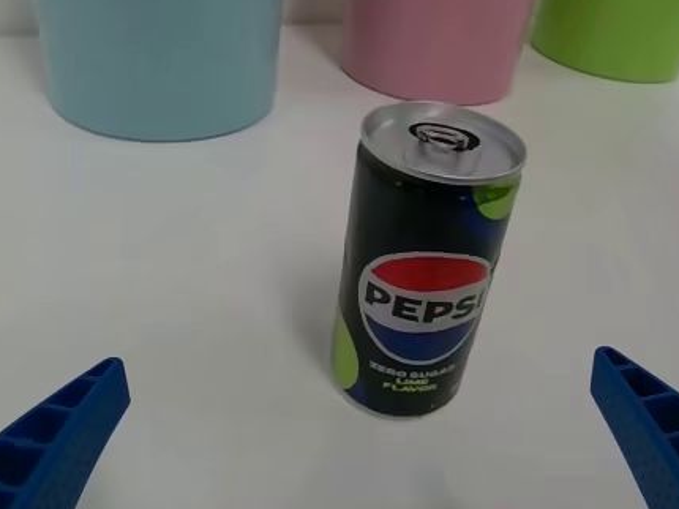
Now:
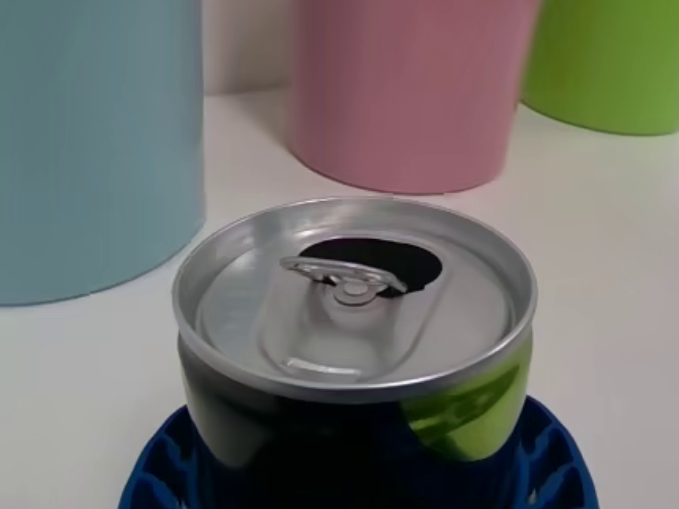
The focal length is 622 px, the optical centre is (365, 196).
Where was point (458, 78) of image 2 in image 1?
[478, 14]
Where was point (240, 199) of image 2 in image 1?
[304, 98]
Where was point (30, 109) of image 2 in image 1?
[178, 3]
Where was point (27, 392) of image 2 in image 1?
[165, 190]
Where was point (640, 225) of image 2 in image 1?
[613, 141]
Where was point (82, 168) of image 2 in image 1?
[206, 49]
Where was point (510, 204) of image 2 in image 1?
[512, 119]
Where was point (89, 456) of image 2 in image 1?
[207, 223]
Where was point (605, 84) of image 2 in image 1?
[607, 36]
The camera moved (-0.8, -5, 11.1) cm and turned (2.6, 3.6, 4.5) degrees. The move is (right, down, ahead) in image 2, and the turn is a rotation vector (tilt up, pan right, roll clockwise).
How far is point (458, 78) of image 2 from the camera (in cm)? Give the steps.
In image 1: (478, 14)
Lens distortion: small
Without the rotation = (478, 14) rotated by (-2.6, -3.6, -4.5) degrees = (424, 39)
Disparity in y = 39 - 78 = -39 px
Pixels from centre = 39 - 196 = -157 px
Depth = (focal length * move down - pixels from centre * move ahead) / disparity = (622 * (-5) - (-157) * 11.1) / (-39) = (-3110 - (-1742.7)) / (-39) = -1367.3 / (-39) = 35.1 cm
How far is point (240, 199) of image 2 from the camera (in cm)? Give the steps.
In image 1: (304, 98)
Lens distortion: small
Without the rotation = (304, 98) rotated by (-2.6, -3.6, -4.5) degrees = (258, 133)
Disparity in y = 133 - 199 = -66 px
Pixels from centre = 133 - 196 = -63 px
Depth = (focal length * move down - pixels from centre * move ahead) / disparity = (622 * (-5) - (-63) * 11.1) / (-66) = (-3110 - (-699.3)) / (-66) = -2410.7 / (-66) = 36.5 cm
